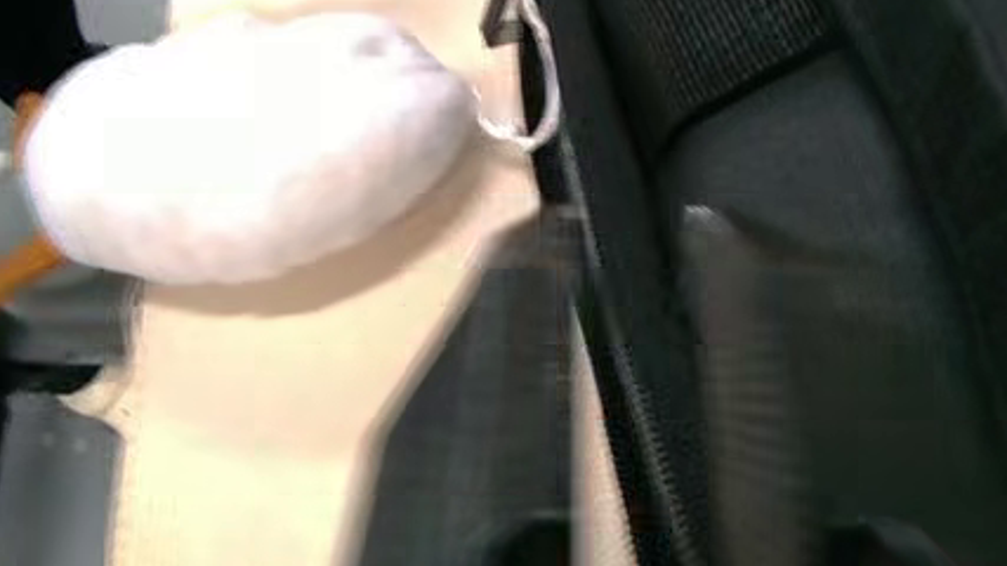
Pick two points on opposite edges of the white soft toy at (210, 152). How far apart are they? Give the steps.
True span ≈ 10.1 cm
Endpoints: (27, 184), (474, 107)
Apparent span = √((474 - 27)² + (184 - 107)²) = 454 px
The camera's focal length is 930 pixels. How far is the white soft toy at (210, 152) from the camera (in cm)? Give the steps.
Depth = focal length · true span / apparent span = 930 · 10.1 / 454 = 20.7 cm
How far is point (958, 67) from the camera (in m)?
0.127
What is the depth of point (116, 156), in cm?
20.3
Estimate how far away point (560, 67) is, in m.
0.182
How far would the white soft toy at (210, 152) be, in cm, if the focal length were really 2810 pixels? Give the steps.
Depth = focal length · true span / apparent span = 2810 · 10.1 / 454 = 62.5 cm
